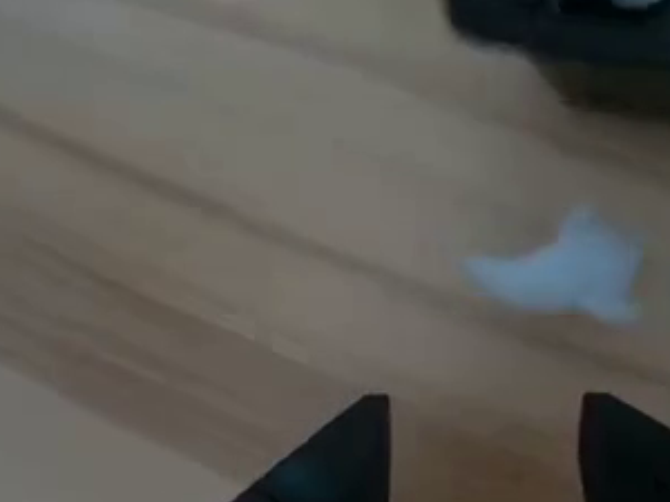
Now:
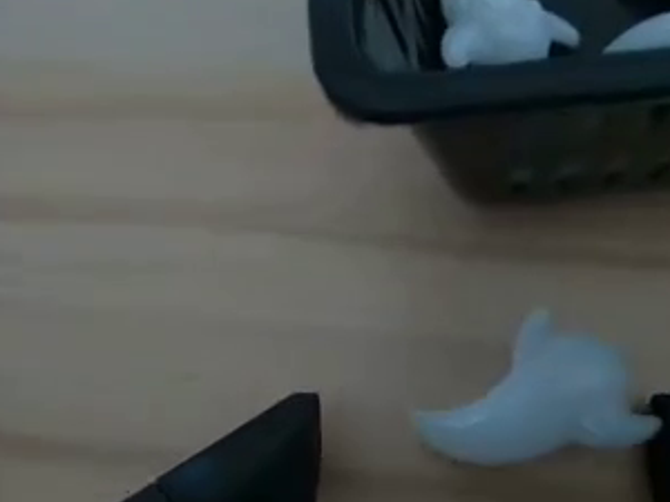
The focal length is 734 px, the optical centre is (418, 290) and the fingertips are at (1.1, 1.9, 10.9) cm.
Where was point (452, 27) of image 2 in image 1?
out of view
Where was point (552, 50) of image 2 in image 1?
out of view
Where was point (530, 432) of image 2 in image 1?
[546, 294]
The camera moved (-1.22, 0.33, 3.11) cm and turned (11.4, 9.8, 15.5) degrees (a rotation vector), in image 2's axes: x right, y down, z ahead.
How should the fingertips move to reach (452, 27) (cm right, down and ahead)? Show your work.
Match in image 1: out of view, so can't triangulate
Depth by eye: about 12.1 cm
Right of the camera = (x - centre x) * depth / focal length = (452 - 418) * 12.1 / 734 = 0.6 cm
Down from the camera = (y - centre y) * depth / focal length = (27 - 290) * 12.1 / 734 = -4.3 cm
From the fingertips = (right, down, depth) - fingertips = (0.6, -4.3, 12.1) - (1.1, 1.9, 10.9) = (-0.5, -6.2, 1.2) cm
Between the fingers? no
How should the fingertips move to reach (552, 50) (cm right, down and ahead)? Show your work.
Match in image 1: out of view, so can't triangulate
Depth by eye: about 12.5 cm
Right of the camera = (x - centre x) * depth / focal length = (552 - 418) * 12.5 / 734 = 2.3 cm
Down from the camera = (y - centre y) * depth / focal length = (50 - 290) * 12.5 / 734 = -4.1 cm
From the fingertips = (right, down, depth) - fingertips = (2.3, -4.1, 12.5) - (1.1, 1.9, 10.9) = (1.2, -6.0, 1.6) cm
Between the fingers? no
